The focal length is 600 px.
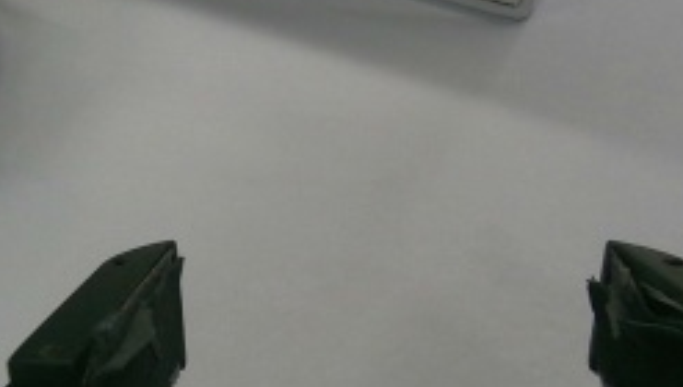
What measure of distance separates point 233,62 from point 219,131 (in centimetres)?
3.3

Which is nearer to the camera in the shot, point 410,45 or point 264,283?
point 264,283

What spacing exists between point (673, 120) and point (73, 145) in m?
0.20

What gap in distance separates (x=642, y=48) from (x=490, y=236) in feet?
0.33

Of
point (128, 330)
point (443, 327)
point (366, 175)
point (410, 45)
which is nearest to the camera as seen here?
point (128, 330)

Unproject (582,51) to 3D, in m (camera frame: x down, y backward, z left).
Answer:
(-0.051, -0.224, -0.088)

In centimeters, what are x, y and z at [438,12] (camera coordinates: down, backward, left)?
(-6.9, -23.9, -3.7)

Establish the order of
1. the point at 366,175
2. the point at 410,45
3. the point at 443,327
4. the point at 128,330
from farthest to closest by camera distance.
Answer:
the point at 410,45 → the point at 366,175 → the point at 443,327 → the point at 128,330

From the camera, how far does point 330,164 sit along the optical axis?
199 millimetres

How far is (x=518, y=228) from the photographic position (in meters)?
0.18

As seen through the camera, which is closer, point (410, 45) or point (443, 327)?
point (443, 327)

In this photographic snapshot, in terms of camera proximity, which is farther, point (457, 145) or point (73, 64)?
point (73, 64)

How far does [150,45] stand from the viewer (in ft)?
0.77

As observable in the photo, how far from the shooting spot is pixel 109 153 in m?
0.20

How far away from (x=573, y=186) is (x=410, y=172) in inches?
2.02

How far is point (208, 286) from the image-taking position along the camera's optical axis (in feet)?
0.57

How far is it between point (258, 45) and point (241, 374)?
128 mm

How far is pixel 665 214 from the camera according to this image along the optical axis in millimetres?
184

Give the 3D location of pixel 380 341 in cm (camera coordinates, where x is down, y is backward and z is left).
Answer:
(4.1, -16.4, -1.1)

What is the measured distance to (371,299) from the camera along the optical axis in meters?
0.17

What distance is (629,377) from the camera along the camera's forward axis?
0.280 feet

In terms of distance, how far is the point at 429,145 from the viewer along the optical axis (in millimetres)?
202

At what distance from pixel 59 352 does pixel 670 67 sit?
8.75 inches
